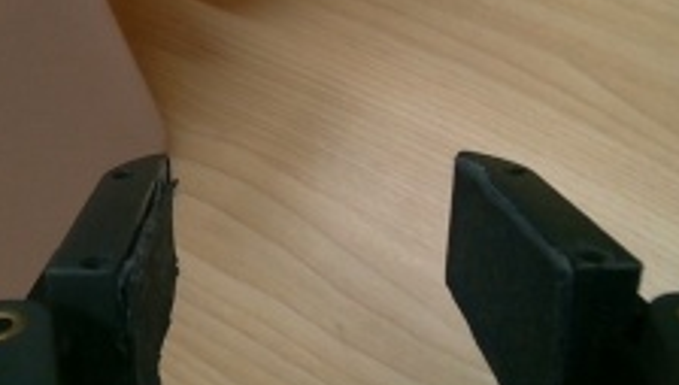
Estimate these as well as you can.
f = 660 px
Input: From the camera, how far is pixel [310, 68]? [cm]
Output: around 26.5cm
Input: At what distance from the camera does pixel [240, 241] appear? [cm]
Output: around 23.2cm
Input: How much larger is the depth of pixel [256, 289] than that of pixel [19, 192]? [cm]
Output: around 4.2cm
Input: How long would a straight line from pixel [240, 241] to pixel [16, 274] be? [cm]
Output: around 7.5cm
